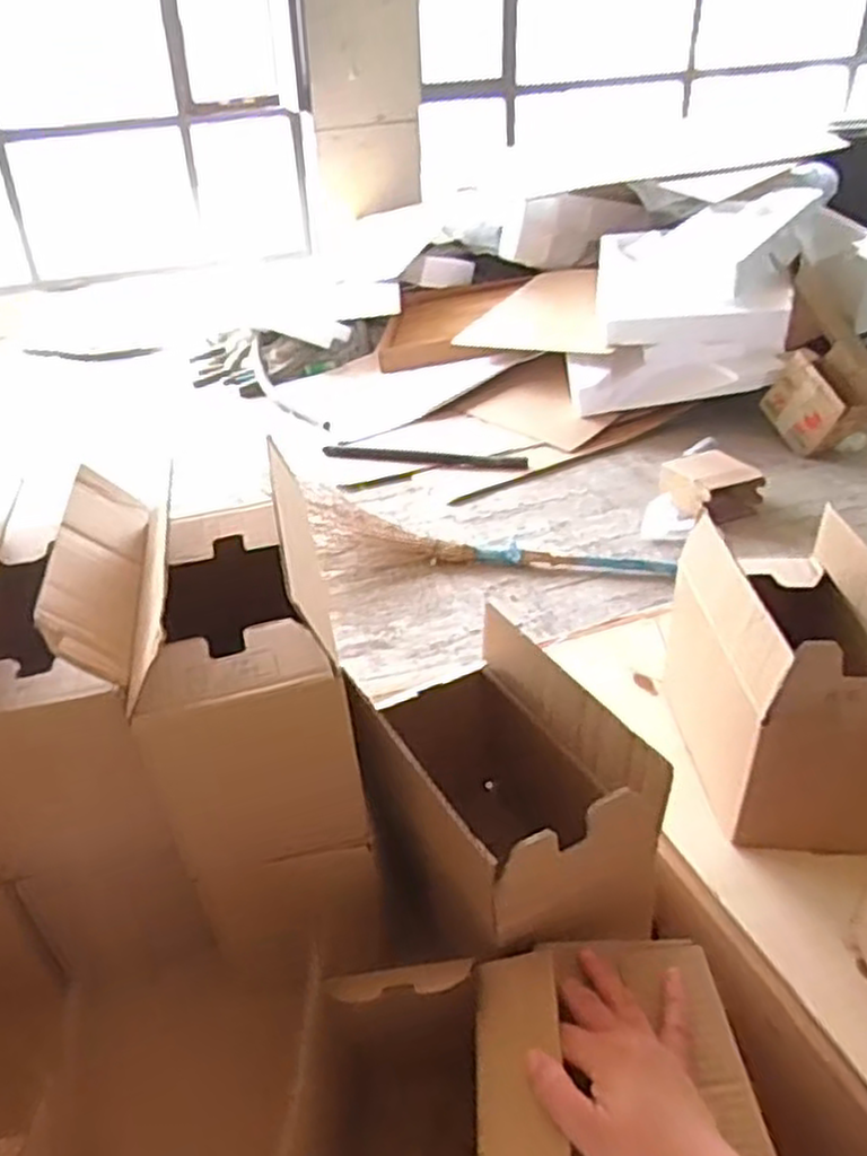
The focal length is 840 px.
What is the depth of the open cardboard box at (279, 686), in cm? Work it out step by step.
Edge pixels: (262, 442), (381, 961)
Actual size ≈ 41.6 cm
Apparent size = sqrt((381 - 262)^2 + (961 - 442)^2) = 532 px
Distance = focal length * actual size / apparent size = 840 * 41.6 / 532 = 65.7 cm
